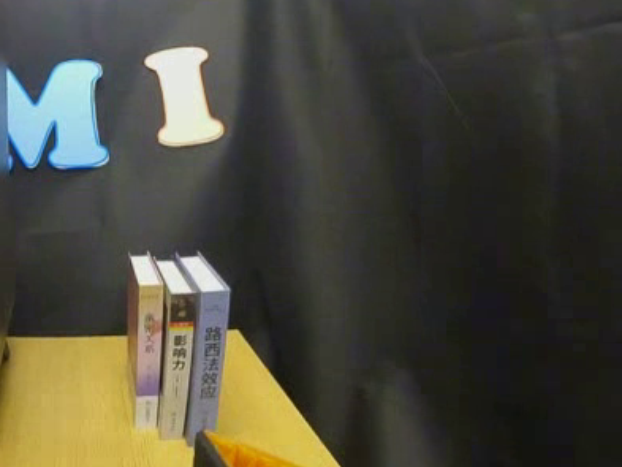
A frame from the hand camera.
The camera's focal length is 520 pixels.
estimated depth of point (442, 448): 80 centimetres.
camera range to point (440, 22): 82 centimetres.
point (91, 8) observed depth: 98 centimetres.
